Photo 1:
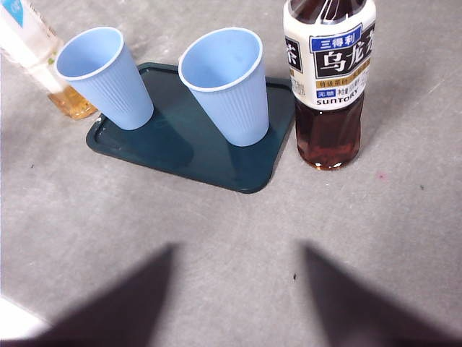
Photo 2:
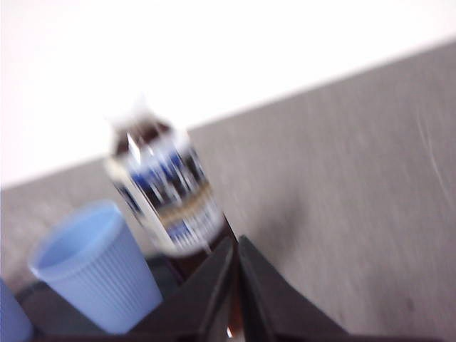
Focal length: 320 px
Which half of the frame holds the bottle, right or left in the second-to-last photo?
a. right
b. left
a

